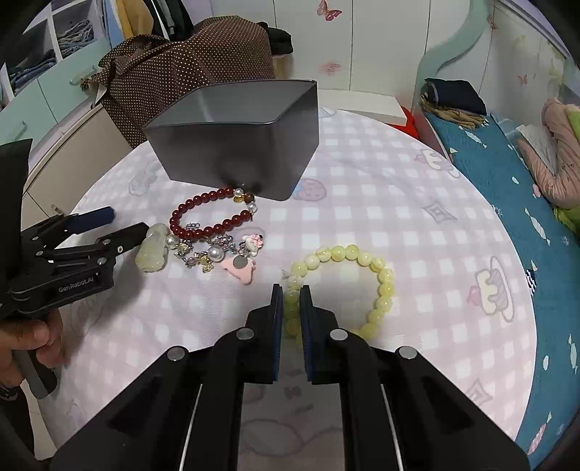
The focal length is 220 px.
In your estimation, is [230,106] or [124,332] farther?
[230,106]

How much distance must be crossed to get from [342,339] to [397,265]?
85 mm

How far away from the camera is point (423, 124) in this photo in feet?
2.80

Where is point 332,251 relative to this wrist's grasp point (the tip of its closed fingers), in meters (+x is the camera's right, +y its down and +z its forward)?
(0.027, -0.027, 0.014)

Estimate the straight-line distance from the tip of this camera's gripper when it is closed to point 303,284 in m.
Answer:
0.01

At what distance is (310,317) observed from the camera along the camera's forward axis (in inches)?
3.38

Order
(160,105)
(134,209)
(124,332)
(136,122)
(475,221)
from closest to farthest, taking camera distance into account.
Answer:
(124,332), (475,221), (134,209), (160,105), (136,122)

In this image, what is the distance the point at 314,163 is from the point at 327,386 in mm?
176

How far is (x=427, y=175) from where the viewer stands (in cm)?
17.9

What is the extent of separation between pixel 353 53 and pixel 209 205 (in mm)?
1210

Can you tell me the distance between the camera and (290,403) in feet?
0.31

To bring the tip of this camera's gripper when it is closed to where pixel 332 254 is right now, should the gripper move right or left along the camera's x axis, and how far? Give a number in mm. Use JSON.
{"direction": "right", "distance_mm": 26}

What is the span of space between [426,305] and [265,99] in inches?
8.85

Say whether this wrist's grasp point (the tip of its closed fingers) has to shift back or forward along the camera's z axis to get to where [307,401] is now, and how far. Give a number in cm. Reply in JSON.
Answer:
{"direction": "back", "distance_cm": 3.4}

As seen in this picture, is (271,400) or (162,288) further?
(162,288)

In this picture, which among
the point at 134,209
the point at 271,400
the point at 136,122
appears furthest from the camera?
the point at 136,122

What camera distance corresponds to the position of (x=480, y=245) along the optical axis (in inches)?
5.16

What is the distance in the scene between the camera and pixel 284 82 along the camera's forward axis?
171mm

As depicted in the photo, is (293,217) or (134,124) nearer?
(293,217)

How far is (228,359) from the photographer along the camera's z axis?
6.0cm

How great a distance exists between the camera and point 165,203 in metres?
0.19

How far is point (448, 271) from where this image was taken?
4.93 inches

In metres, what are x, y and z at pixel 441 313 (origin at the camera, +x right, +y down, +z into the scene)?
(0.095, 0.048, 0.111)

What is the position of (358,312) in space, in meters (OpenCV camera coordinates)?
(0.040, 0.045, 0.121)

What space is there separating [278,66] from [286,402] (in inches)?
54.20

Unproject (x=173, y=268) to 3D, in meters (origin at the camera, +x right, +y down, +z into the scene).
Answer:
(-0.086, 0.024, 0.150)
